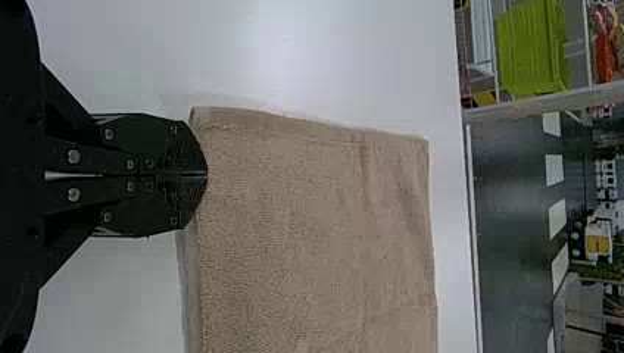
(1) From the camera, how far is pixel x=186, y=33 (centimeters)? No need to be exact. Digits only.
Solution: 23
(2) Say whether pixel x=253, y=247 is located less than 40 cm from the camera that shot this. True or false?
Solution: True
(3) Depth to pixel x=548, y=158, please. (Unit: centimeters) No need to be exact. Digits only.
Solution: 575
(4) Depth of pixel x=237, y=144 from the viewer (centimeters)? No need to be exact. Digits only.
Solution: 24
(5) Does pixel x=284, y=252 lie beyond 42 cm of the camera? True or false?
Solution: False
